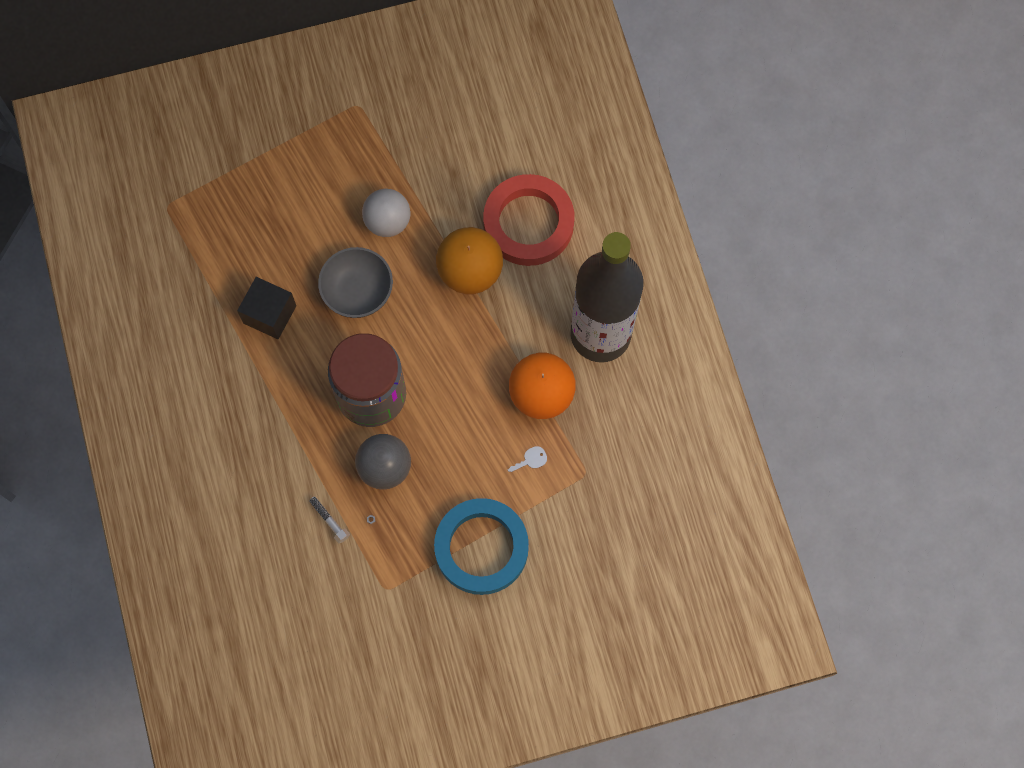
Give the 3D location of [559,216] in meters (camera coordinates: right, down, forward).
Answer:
(0.060, -0.210, 2.040)

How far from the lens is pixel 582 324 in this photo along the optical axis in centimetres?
190.9

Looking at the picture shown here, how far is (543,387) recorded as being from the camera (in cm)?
192.5

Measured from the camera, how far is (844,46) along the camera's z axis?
3141 mm

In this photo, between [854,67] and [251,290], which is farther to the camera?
[854,67]

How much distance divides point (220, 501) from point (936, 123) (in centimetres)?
174.4

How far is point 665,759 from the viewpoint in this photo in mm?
2761

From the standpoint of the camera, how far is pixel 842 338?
2.974 metres

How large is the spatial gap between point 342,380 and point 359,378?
2.0 centimetres

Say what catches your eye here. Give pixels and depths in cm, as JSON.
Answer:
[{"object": "ball", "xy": [386, 212], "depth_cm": 200.3}]

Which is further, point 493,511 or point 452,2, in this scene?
point 452,2

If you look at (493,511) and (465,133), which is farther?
(465,133)

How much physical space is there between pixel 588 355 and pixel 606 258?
275mm

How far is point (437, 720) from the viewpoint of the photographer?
1.888 meters

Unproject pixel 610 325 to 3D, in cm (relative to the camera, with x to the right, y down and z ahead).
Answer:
(11.3, -6.7, 187.3)

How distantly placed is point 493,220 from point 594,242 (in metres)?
0.131

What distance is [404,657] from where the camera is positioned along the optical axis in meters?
1.909

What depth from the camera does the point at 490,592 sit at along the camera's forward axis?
1918 millimetres
